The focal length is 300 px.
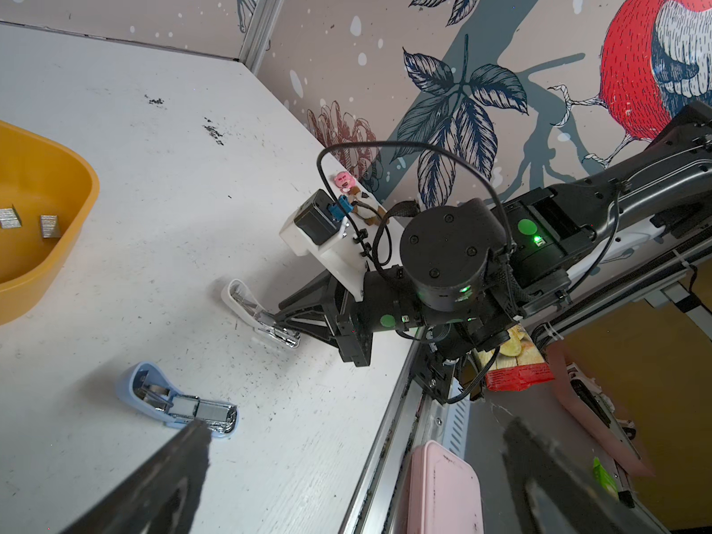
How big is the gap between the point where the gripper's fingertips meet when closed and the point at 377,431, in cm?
31.4

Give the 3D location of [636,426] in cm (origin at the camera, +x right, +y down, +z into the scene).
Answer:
(74.0, 39.2, 80.2)

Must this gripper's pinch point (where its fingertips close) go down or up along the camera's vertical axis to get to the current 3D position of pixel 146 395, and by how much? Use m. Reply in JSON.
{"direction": "down", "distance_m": 0.043}

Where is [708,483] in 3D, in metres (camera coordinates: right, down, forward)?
(0.922, 0.529, 0.796)

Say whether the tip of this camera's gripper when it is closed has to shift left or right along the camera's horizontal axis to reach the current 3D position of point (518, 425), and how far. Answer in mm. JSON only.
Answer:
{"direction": "right", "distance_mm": 49}

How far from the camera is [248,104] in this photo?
65.0 cm

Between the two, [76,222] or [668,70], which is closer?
[76,222]

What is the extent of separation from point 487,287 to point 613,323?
0.75 m

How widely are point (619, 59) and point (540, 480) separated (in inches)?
27.54

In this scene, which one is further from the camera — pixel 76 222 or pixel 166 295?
pixel 166 295

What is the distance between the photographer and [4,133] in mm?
255

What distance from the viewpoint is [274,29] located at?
745 mm

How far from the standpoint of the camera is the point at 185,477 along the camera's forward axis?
8.2 centimetres

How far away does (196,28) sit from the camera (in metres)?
0.65

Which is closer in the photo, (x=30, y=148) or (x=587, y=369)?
(x=30, y=148)

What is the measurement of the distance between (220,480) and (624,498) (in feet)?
2.41

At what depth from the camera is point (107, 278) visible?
29.5cm

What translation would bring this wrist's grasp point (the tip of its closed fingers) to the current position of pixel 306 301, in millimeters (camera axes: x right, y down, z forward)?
(-48, -17, 202)

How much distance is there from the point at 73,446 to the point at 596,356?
1009 millimetres

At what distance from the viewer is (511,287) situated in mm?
234

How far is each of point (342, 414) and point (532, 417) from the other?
430 mm

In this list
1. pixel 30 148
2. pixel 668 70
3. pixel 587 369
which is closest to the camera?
pixel 30 148

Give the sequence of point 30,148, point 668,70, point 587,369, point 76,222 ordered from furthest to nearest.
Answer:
1. point 587,369
2. point 668,70
3. point 30,148
4. point 76,222

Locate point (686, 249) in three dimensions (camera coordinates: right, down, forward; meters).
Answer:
(0.628, -0.031, 0.568)

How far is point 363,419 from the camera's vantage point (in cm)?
37.3

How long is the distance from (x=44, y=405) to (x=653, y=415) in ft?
3.83

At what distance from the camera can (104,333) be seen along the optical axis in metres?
0.27
